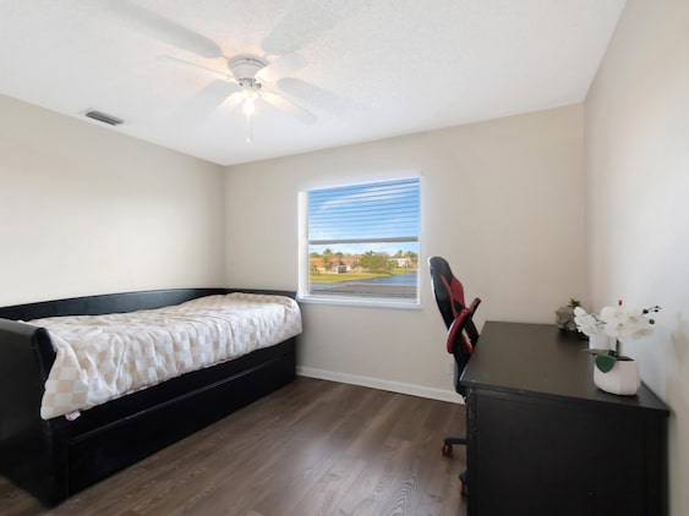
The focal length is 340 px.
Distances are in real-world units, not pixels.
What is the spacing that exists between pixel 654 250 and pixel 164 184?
3.71 m

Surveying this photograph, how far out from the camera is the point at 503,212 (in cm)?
278

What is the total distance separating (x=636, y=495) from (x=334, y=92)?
2.46 metres

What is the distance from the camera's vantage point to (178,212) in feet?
11.6

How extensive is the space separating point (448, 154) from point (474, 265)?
980 mm

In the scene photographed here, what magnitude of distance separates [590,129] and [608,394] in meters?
1.91

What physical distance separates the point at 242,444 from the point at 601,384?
2039 mm

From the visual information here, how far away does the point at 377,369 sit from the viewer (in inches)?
128

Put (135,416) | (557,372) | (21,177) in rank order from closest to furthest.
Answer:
(557,372)
(135,416)
(21,177)

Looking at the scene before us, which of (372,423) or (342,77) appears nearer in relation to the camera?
(342,77)

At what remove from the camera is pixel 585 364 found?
5.13 feet

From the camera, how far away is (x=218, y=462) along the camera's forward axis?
2042mm

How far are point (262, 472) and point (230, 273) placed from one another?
2559 millimetres

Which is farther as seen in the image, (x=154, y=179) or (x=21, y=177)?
(x=154, y=179)

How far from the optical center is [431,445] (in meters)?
2.28

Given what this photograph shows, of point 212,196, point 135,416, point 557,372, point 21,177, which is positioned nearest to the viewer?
point 557,372

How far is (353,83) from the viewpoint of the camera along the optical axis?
7.27ft

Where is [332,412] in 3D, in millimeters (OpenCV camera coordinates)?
(-103, 1245, 2744)

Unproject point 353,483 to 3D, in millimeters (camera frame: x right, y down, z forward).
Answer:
(44, 1250, 1893)

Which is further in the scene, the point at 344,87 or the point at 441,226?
the point at 441,226

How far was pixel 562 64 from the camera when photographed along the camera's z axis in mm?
2051

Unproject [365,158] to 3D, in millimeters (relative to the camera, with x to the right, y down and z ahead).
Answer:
(196, -968, 3326)

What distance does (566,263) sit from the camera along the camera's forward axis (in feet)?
8.48
